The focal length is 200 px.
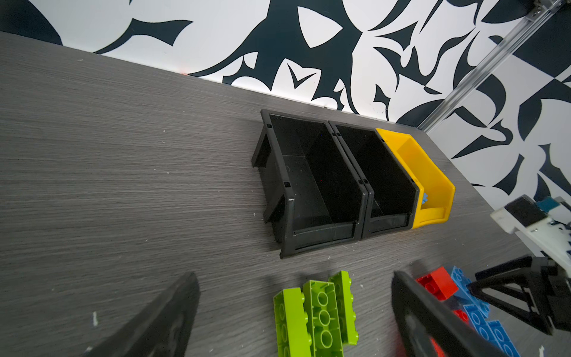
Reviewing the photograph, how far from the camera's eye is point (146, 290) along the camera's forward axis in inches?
7.09

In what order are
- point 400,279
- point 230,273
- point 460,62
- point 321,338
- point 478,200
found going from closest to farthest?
point 400,279, point 321,338, point 230,273, point 478,200, point 460,62

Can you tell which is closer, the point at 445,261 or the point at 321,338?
the point at 321,338

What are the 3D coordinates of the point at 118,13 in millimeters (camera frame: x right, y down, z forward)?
(-299, -256, 345)

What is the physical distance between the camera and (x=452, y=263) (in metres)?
0.373

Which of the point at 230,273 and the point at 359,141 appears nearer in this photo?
the point at 230,273

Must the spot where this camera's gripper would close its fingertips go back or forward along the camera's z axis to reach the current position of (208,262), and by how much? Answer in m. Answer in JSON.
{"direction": "forward", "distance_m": 0.118}

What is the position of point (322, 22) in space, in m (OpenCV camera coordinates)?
(0.071, -0.319, 0.455)

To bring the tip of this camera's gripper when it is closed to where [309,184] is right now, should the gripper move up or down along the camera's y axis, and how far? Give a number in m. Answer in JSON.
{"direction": "up", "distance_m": 0.031}

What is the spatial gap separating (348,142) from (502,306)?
30.8cm

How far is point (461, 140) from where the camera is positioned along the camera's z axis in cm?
76.5

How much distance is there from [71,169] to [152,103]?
14.6cm

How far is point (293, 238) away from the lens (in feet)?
0.725

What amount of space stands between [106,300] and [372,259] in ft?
1.020

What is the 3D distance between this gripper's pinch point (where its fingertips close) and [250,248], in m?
0.157

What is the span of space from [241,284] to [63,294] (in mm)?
142

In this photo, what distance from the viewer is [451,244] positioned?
408 mm

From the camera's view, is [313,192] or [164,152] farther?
[313,192]

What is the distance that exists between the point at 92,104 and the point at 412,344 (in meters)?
0.407

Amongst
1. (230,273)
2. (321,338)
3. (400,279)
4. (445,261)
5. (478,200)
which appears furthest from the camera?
(478,200)

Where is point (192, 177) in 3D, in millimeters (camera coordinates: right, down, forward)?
(-132, 7, 267)

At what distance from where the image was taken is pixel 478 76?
71.4cm

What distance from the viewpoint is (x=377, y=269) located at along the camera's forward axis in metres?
0.294

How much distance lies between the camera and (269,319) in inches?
8.02

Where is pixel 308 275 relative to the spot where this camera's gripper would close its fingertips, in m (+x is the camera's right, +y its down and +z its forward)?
(0.022, 0.070, 0.152)

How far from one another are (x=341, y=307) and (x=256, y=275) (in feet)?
0.325

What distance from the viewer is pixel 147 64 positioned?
0.406m
